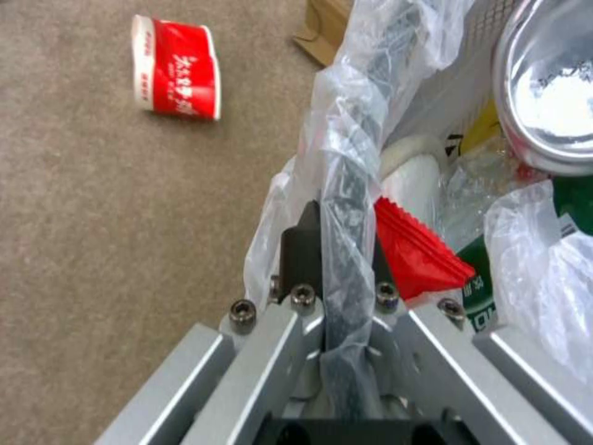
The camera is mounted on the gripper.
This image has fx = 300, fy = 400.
Q1. Set the gripper width for the crushed red can near (x=176, y=62): how wide is it in centimetres? Round it. Don't use digits.
A1. ten centimetres

